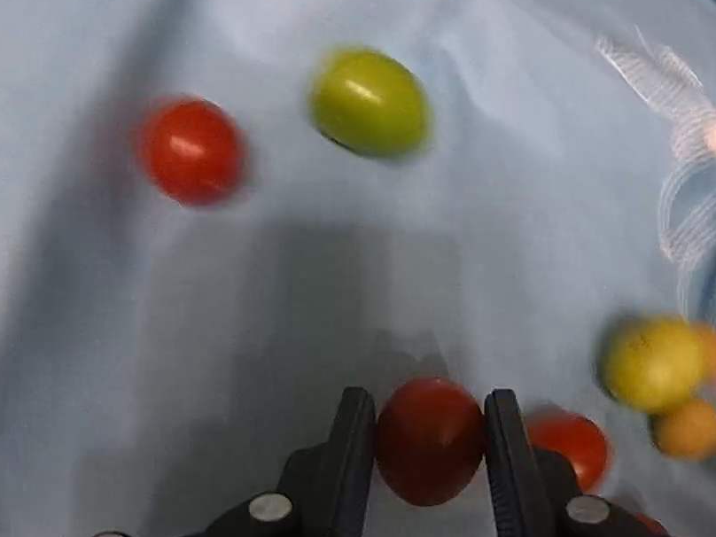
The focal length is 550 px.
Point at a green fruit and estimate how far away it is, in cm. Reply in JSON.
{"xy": [370, 103], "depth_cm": 16.8}
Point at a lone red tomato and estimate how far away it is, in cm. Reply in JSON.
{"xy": [189, 148], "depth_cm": 13.2}
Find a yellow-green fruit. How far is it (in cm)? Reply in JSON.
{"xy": [651, 361], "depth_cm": 17.8}
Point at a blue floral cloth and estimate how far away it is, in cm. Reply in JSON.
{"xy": [80, 312], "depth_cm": 11.3}
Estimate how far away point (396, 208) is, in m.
0.185
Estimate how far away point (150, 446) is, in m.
0.117
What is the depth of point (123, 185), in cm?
12.9
